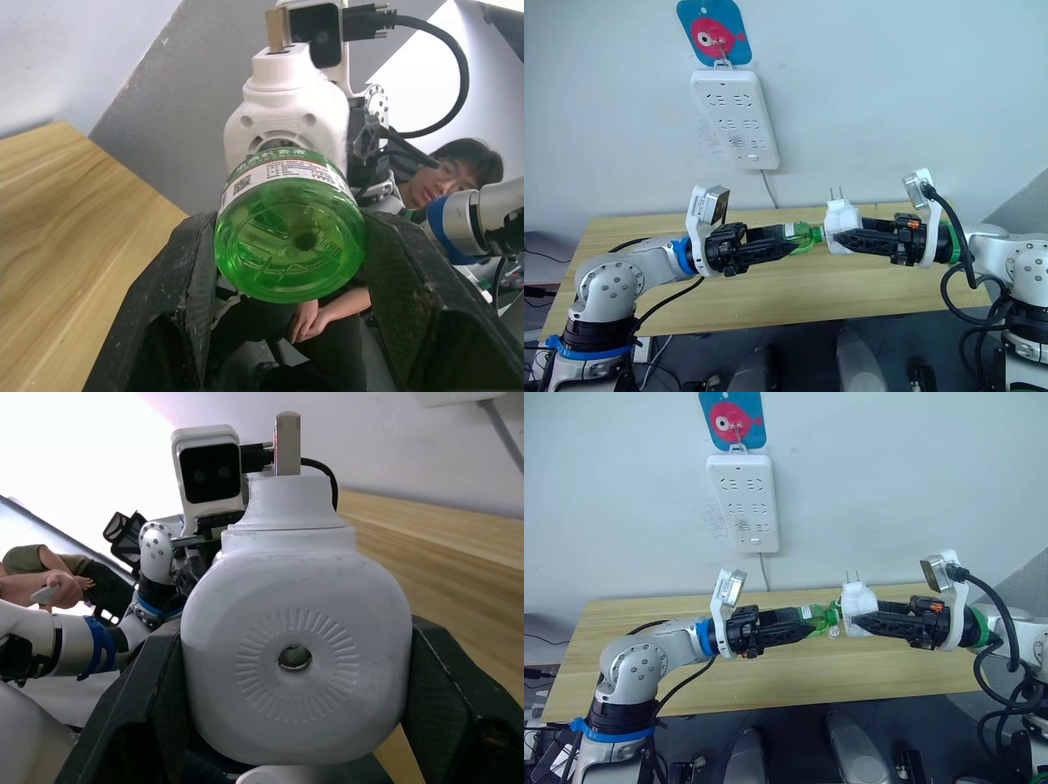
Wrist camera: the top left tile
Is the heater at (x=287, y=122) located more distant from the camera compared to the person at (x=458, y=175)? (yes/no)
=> no
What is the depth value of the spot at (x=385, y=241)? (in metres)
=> about 0.078 metres
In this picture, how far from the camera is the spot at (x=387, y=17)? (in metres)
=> about 0.192 metres
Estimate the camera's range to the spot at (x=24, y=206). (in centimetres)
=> about 34.1 centimetres
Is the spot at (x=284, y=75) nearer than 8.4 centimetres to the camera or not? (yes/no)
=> no
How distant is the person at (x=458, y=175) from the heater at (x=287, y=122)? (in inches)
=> about 35.9 inches
